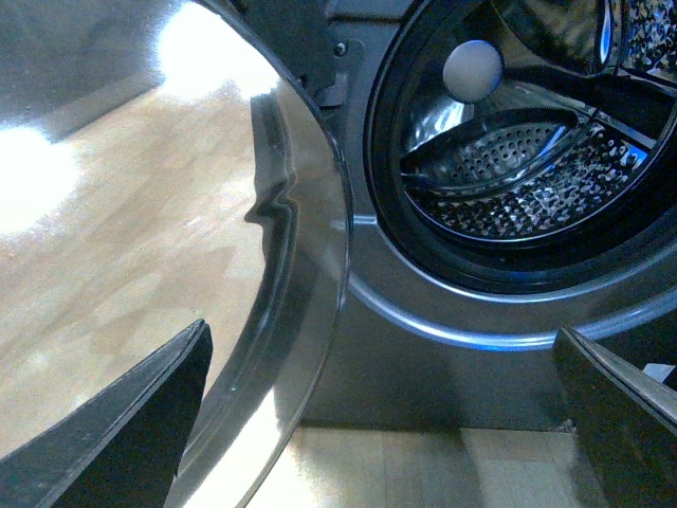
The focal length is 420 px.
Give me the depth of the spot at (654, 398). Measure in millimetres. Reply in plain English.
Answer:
Looking through the camera, the spot at (654, 398) is about 72 millimetres away.
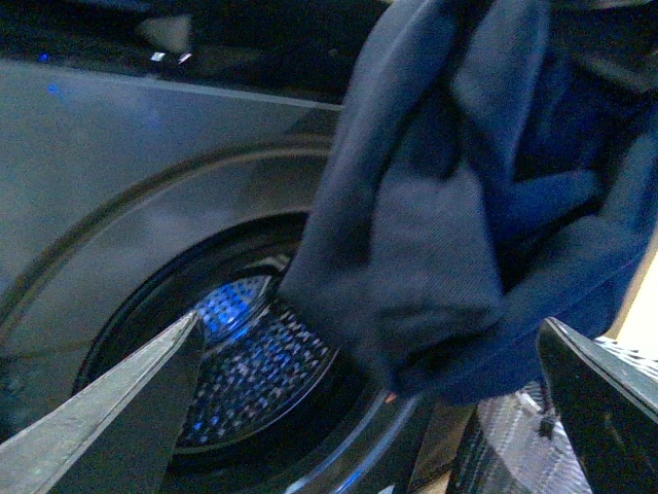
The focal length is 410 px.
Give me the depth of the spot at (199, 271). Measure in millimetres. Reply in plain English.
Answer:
Looking through the camera, the spot at (199, 271) is about 344 millimetres away.
